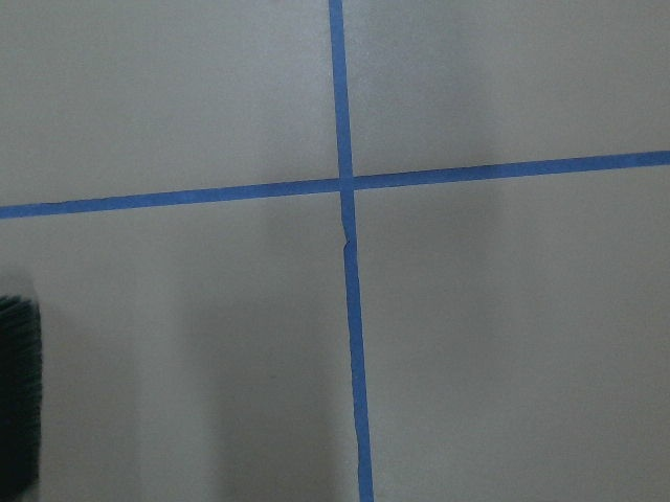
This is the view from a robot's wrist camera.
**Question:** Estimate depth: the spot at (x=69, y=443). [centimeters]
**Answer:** approx. 36.7 centimeters

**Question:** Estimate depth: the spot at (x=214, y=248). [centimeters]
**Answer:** approx. 36.4 centimeters

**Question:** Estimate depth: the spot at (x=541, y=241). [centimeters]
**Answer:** approx. 34.2 centimeters

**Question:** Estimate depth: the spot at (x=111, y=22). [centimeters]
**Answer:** approx. 38.0 centimeters

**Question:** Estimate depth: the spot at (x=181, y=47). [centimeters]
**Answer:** approx. 37.4 centimeters

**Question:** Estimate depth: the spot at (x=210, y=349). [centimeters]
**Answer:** approx. 36.0 centimeters

